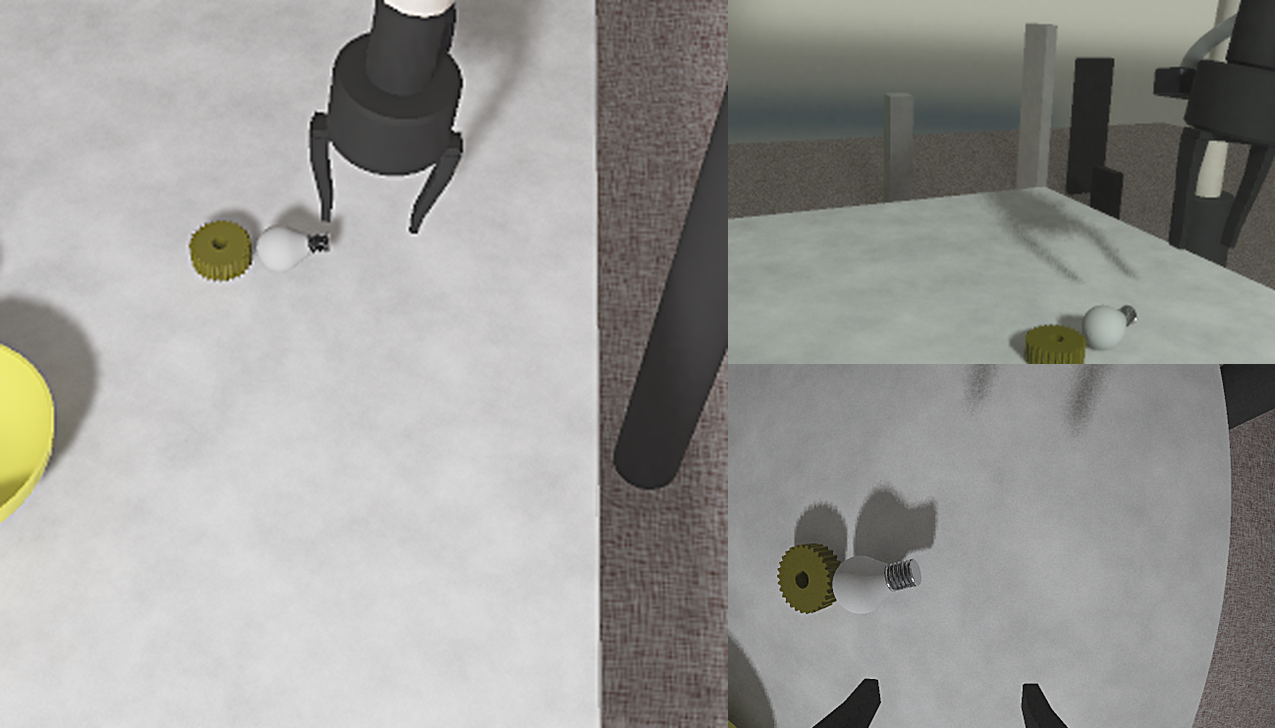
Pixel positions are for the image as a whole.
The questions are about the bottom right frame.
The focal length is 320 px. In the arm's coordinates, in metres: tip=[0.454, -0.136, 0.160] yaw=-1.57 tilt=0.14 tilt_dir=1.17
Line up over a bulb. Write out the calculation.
Bulb: at (871, 582)
Where the gripper would land: (978, 630)
Gap right in the image ≈ -0.059 m
Gap up in the image ≈ 0.034 m
Image right, in the arm's axes = (cos(yaw), sin(yaw)) = (cos(-1.57), sin(-1.57)) = (0.001, -1.000)
Image up, in the arm's axes = (-sin(yaw), cos(yaw)) = (1.000, 0.001)
Move = gap right × image right + gap up × image up = -0.059 × (0.001, -1.000) + 0.034 × (1.000, 0.001) = (0.034, 0.059) m
New position = tip + move = (0.454, -0.136) + (0.034, 0.059) = (0.488, -0.077) m
Length of the move = √(0.034² + 0.059²) = 0.068 m
Lined up to begin with (within 0.02 m)? 0.068 ≥ 0.02, so no
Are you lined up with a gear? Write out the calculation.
Gear: at (817, 573)
Where the gripper would land: (978, 630)
Gap right in the image ≈ -0.105 m
Gap up in the image ≈ 0.036 m
Image right, in the arm's axes = (cos(yaw), sin(yaw)) = (cos(-1.57), sin(-1.57)) = (0.001, -1.000)
Image up, in the arm's axes = (-sin(yaw), cos(yaw)) = (1.000, 0.001)
Move = gap right × image right + gap up × image up = -0.105 × (0.001, -1.000) + 0.036 × (1.000, 0.001) = (0.036, 0.105) m
New position = tip + move = (0.454, -0.136) + (0.036, 0.105) = (0.490, -0.031) m
Length of the move = √(0.036² + 0.105²) = 0.111 m
Lined up (within 0.02 m)? 0.111 ≥ 0.02, so no
